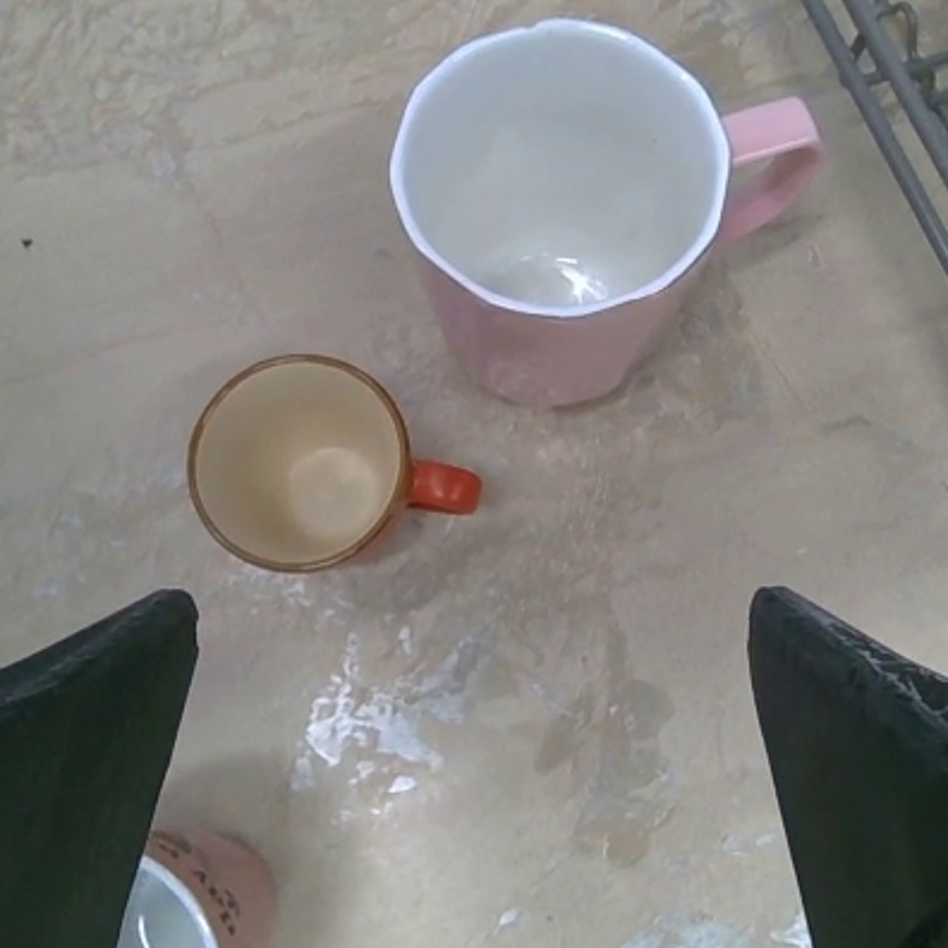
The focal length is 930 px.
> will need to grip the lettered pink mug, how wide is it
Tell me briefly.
The lettered pink mug: about 85 mm.
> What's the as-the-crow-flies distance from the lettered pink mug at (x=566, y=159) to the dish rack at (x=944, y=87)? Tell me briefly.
Close to 180 mm.
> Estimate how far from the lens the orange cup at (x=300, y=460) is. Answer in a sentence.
It's roughly 325 mm from the lens.
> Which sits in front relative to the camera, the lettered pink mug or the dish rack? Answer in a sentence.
The closer one is the lettered pink mug.
